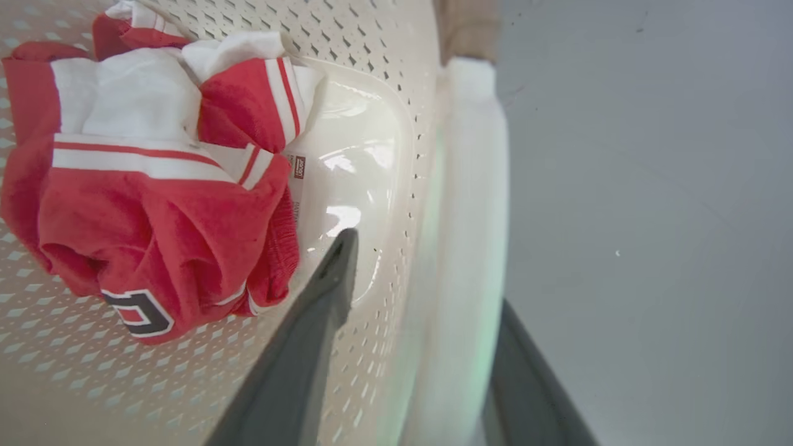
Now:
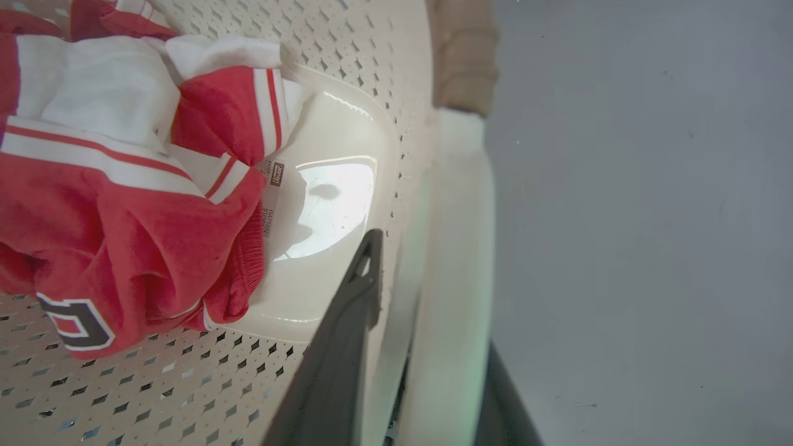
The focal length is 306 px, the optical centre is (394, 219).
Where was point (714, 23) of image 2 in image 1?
out of view
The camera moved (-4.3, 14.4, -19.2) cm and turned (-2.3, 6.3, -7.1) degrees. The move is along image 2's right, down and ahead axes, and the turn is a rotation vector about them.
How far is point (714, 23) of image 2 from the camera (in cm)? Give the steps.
Match in image 1: out of view, so can't triangulate
Depth by eye: about 40.6 cm
